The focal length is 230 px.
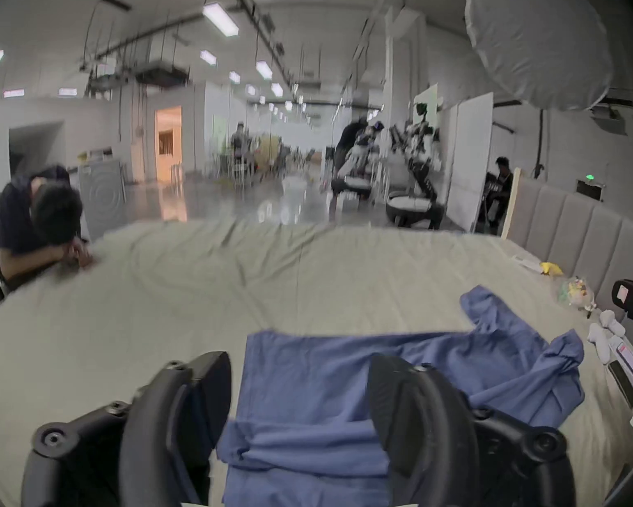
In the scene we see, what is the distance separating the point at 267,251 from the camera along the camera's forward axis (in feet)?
2.33

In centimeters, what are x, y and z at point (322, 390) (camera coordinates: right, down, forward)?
(1.0, 19.0, 29.0)

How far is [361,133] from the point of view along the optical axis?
3565mm

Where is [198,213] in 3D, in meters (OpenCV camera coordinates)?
(-1.720, -0.597, 3.112)

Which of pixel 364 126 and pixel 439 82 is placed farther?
pixel 439 82

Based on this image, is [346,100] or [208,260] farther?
[346,100]

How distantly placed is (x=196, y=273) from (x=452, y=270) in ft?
2.48

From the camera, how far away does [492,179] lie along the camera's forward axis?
305.8 cm

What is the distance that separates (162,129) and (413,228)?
24.262 feet

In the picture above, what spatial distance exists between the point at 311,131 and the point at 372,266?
7.03 meters

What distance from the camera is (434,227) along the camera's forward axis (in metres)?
2.61

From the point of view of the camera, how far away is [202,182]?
5.44 m

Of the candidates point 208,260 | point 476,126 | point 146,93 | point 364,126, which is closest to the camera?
point 208,260

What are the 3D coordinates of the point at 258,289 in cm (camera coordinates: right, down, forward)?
(-13.2, 8.2, 52.1)

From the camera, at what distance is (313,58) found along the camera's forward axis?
5600 millimetres

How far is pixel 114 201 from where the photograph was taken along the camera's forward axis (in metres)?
1.78

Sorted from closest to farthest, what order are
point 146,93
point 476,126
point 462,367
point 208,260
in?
point 462,367
point 208,260
point 476,126
point 146,93

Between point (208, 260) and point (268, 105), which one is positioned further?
point (268, 105)

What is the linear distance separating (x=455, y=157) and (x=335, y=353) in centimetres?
360.1

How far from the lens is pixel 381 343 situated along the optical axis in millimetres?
375

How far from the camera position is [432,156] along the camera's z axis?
231.0 centimetres

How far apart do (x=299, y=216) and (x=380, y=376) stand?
304.5 centimetres

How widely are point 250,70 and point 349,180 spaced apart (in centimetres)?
535.5
